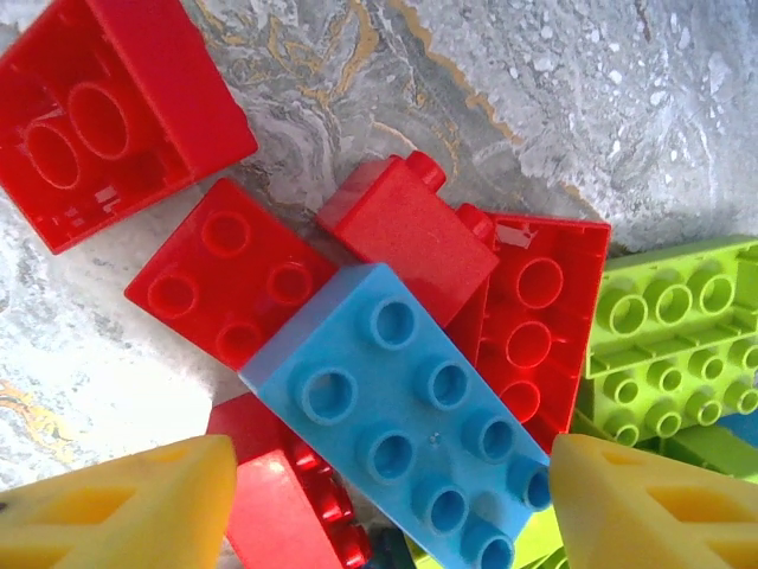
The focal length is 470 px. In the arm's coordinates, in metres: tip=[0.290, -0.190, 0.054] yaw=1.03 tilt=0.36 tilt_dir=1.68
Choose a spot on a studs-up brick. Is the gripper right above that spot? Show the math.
Studs-up brick: at (361, 372)
Spot straight below the gripper: (391, 460)
Offset right in the image ≈ -0.005 m
Offset up in the image ≈ 0.019 m
Image right, in the arm's axes = (cos(yaw), sin(yaw)) = (cos(1.03), sin(1.03)) = (0.515, 0.857)
Image up, in the arm's axes = (-sin(yaw), cos(yaw)) = (-0.857, 0.515)
Move = offset right × image right + offset up × image up = -0.005 × (0.515, 0.857) + 0.019 × (-0.857, 0.515) = (-0.019, 0.006) m
New position = tip + move = (0.290, -0.190) + (-0.019, 0.006) = (0.271, -0.184) m
Length of the move = √((-0.019)² + 0.006²) = 0.01992 m
Lined up (within 0.02 m)? 0.01992 < 0.02, so yes
